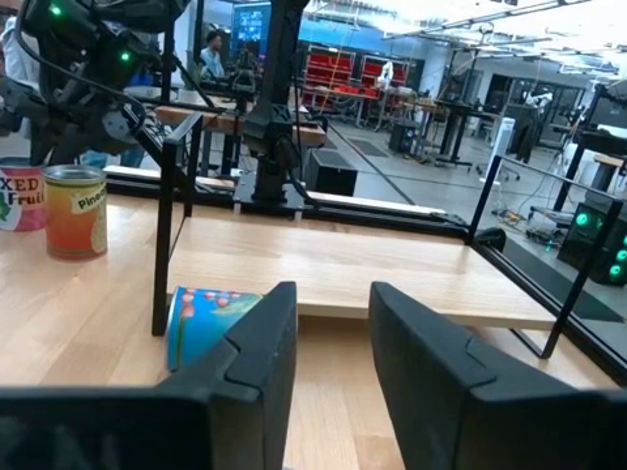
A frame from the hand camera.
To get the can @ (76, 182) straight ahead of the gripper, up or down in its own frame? It's down.
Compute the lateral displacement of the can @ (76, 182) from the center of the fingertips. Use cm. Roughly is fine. 25 centimeters to the left.
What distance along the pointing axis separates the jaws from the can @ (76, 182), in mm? The can @ (76, 182): 353 millimeters.
